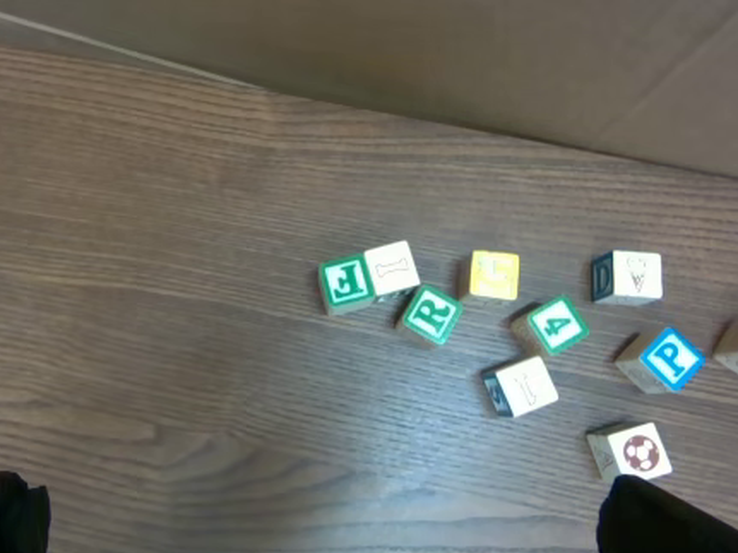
Is the yellow cube at pixel (490, 273) inside 20 cm of the manipulator's finger tips? Yes or no? -> no
